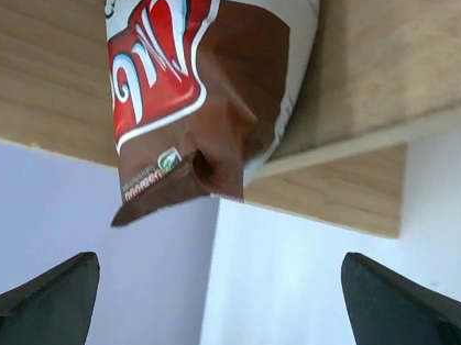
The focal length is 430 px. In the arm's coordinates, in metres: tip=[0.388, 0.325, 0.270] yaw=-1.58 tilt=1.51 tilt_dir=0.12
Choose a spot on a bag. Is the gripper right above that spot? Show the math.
Bag: at (212, 19)
Spot straight below the gripper: right of the picture
Offset right in the picture ≈ 0.033 m (measured parallel to the ground, though from here the point appears left of the landing spot)
Offset up in the picture ≈ 0.082 m
Picture right, in the arm's axes = (cos(yaw), sin(yaw)) = (cos(-1.58), sin(-1.58)) = (-0.009, -1.000)
Picture up, in the arm's axes = (-sin(yaw), cos(yaw)) = (1.000, -0.009)
Move = offset right × picture right + offset up × picture up = 0.033 × (-0.009, -1.000) + 0.082 × (1.000, -0.009) = (0.082, -0.034) m
Goal = tip + move = (0.388, 0.325) + (0.082, -0.034) = (0.470, 0.291) m
Distance to move = √(0.082² + (-0.034)²) = 0.089 m
Lined up (within 0.02 m)? 0.089 ≥ 0.02, so no
